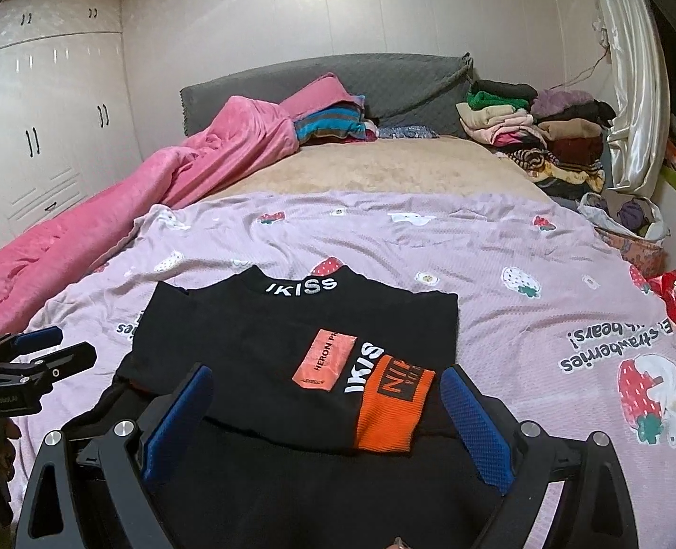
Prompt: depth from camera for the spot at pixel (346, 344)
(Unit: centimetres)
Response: around 27.7 centimetres

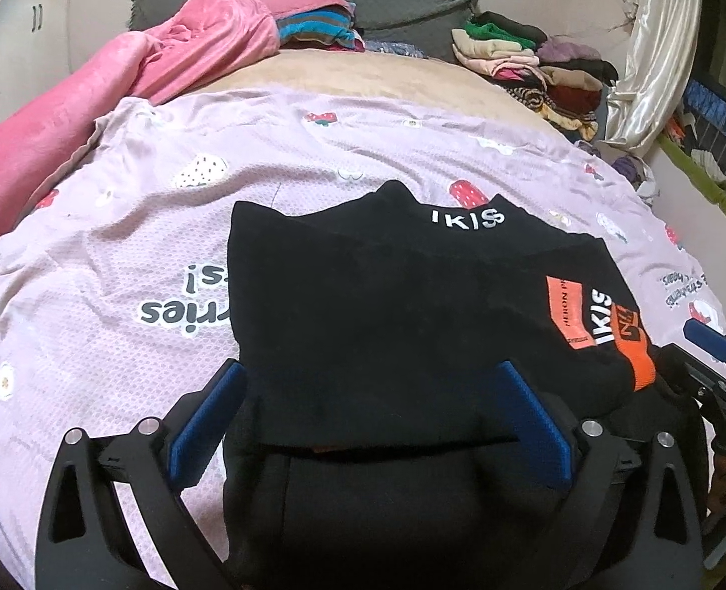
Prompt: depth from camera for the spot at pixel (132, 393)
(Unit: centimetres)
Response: around 14.2 centimetres

